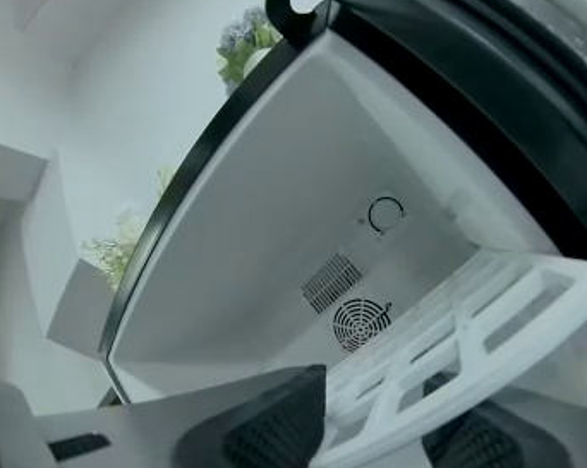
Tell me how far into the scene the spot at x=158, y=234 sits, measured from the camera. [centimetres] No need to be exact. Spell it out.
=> nineteen centimetres
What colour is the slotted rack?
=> The slotted rack is white.
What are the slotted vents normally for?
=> Letting air flow through.
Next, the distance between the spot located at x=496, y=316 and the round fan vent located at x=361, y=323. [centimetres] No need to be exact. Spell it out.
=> twenty-four centimetres
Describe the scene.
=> The camera looks into an empty-looking, pale compartment with a dark rim and vents in its back wall. A white slotted rack is at the lower right, with dark gripper fingers along the bottom edge. Flowers and pale walls are visible outside the compartment.
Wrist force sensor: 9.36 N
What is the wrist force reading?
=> The wrist force sensor reads 9.36 N.
